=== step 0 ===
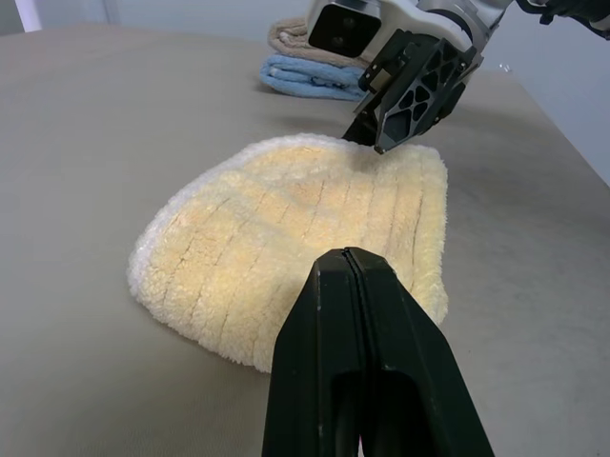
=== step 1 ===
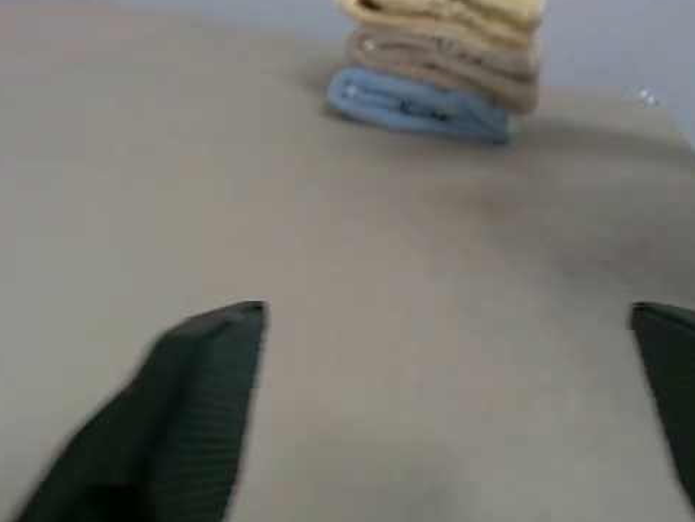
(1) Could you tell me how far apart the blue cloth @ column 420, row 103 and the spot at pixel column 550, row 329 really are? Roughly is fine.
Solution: 24 centimeters
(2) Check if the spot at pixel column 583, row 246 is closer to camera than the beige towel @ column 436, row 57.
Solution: yes
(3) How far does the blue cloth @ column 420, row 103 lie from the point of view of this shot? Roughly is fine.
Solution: 43 centimeters
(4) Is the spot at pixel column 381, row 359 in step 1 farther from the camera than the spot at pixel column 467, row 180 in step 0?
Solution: no
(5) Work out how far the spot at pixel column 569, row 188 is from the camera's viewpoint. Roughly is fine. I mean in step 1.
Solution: 38 centimeters
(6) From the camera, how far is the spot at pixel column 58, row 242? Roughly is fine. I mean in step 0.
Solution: 19 centimeters
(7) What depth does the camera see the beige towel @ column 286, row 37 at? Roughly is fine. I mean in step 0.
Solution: 38 centimeters
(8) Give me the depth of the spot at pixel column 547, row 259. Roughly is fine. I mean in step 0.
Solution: 20 centimeters
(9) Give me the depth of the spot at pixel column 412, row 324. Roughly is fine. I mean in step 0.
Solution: 7 centimeters
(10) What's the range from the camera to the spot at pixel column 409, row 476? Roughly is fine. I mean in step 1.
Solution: 17 centimeters
